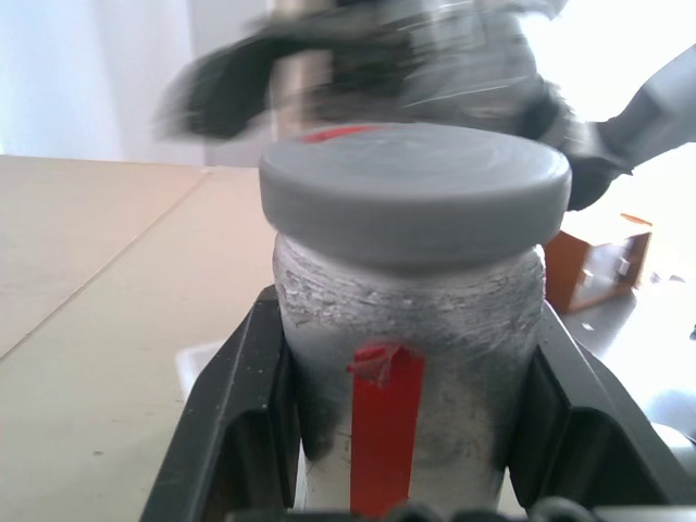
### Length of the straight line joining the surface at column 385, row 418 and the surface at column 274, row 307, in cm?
roughly 2.8 centimeters

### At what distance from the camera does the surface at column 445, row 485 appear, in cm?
roughly 6.9 centimeters

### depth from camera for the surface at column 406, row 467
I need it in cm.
roughly 6.6 centimeters

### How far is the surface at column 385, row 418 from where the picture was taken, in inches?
roughly 2.4 inches

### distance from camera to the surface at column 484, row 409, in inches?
roughly 2.5 inches

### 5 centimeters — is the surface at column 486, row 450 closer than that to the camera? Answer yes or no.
no

